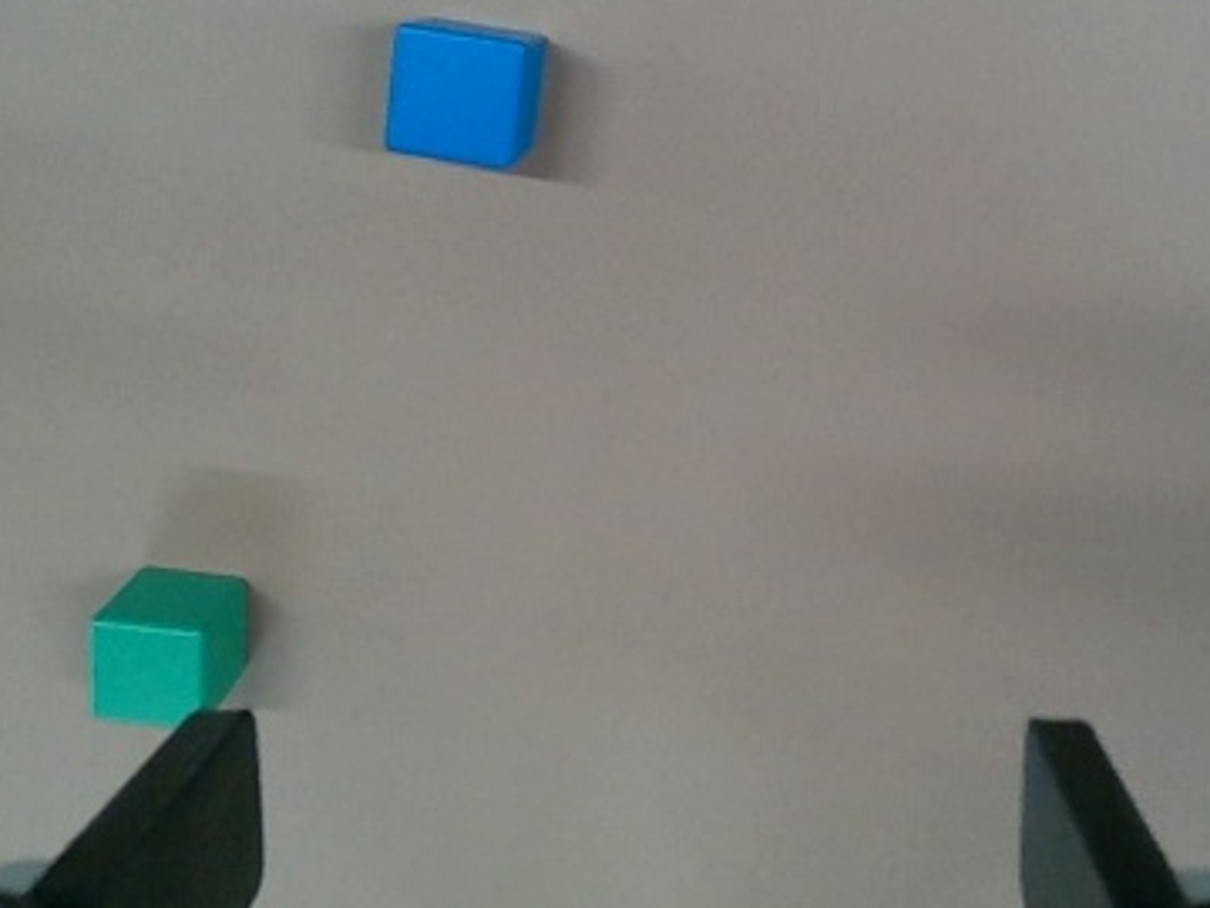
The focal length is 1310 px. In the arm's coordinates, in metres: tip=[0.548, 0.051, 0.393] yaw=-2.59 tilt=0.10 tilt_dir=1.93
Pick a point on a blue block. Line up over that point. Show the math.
Blue block: pixel (458, 79)
Spot straight below the gripper: (724, 217)
Offset right in the picture: about -0.097 m
Offset up in the picture: about 0.063 m
Picture right, in the arm's axes = (cos(yaw), sin(yaw)) = (cos(-2.59), sin(-2.59)) = (-0.852, -0.524)
Picture up, in the arm's axes = (-sin(yaw), cos(yaw)) = (0.524, -0.852)
Move = offset right * picture right + offset up * picture up = -0.097 * (-0.852, -0.524) + 0.063 * (0.524, -0.852) = (0.116, -0.003) m
New position = tip + move = (0.548, 0.051) + (0.116, -0.003) = (0.664, 0.048) m
Length of the move = sqrt(0.116^2 + (-0.003)^2) = 0.116 m
Lined up to begin with (within 0.02 m)? 0.116 >= 0.02, so no
